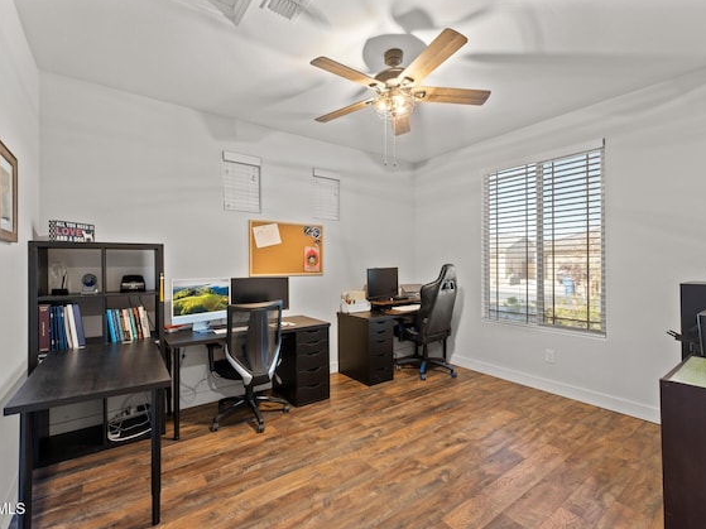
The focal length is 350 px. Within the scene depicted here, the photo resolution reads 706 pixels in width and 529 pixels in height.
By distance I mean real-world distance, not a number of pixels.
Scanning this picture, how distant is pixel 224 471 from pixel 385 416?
4.38 ft

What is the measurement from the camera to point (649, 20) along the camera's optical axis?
6.76 feet

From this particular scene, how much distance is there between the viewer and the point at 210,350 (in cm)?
295

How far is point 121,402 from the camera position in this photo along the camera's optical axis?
2693 millimetres

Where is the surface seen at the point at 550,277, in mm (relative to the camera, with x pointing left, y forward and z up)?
(-1948, 3546, -125)

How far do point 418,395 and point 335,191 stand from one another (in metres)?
2.39

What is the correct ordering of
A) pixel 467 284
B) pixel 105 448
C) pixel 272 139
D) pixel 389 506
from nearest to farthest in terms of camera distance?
pixel 389 506 < pixel 105 448 < pixel 272 139 < pixel 467 284

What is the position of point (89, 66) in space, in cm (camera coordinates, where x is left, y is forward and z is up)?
(185, 236, 139)

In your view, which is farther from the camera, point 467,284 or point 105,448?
point 467,284

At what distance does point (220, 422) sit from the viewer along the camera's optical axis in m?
2.77

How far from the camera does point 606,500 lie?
194 centimetres

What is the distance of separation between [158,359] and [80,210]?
4.74 ft

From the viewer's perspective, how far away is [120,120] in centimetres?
271

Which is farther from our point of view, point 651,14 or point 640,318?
point 640,318

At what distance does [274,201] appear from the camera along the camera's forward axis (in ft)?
11.8

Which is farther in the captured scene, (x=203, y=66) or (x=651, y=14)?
(x=203, y=66)

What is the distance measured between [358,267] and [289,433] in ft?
7.05

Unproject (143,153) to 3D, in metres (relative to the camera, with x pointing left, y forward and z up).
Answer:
(1.76, 2.83, 0.93)

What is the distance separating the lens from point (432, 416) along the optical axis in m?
2.94

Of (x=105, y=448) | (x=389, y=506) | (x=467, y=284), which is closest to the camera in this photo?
(x=389, y=506)

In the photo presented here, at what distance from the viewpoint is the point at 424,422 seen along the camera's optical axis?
282cm

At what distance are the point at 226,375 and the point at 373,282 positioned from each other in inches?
76.4

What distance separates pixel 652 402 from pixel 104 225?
457 cm
